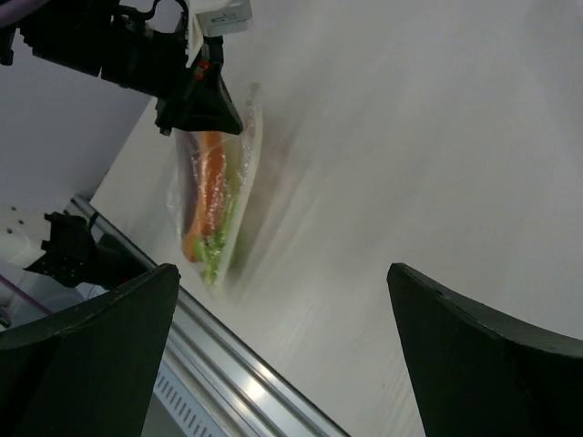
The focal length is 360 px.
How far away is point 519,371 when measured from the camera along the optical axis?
67 mm

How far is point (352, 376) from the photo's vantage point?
357 mm

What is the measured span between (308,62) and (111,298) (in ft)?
1.704

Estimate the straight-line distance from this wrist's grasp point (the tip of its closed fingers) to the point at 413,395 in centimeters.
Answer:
25.1

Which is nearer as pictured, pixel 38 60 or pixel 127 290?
pixel 127 290

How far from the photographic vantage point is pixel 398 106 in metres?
0.432

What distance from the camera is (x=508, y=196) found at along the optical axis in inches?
13.22

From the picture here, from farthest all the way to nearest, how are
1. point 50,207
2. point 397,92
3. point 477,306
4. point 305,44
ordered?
1. point 50,207
2. point 305,44
3. point 397,92
4. point 477,306

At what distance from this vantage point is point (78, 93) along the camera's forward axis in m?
0.734

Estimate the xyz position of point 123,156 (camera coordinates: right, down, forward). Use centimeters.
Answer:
(-35.2, -13.7, 74.4)

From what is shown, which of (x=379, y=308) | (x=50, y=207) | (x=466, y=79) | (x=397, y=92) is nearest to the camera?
(x=379, y=308)

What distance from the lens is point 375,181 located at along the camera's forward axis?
0.415 m

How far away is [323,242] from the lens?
42.5 cm

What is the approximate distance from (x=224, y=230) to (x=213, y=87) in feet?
0.563

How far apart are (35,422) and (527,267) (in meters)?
0.352

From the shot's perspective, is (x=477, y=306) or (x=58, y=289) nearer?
(x=477, y=306)

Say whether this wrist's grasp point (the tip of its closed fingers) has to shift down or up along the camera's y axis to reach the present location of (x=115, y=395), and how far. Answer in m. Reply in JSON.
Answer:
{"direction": "down", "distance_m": 0.027}

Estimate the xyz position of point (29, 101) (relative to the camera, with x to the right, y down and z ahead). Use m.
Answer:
(-0.507, -0.232, 0.682)

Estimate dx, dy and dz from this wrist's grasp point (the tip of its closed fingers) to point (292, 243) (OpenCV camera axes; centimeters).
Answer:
(0.5, 0.7, 29.8)

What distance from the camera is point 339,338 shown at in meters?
0.377

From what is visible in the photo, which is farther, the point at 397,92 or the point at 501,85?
the point at 397,92

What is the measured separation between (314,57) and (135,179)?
1.336ft

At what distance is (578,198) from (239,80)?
513 millimetres

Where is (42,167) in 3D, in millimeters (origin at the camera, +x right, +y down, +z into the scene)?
(-522, -114, 739)

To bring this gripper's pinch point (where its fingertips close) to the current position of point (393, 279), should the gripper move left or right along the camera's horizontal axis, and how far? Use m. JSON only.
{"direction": "right", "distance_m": 0.045}

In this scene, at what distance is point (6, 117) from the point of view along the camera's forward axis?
26.27 inches

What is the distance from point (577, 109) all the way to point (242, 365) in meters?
0.439
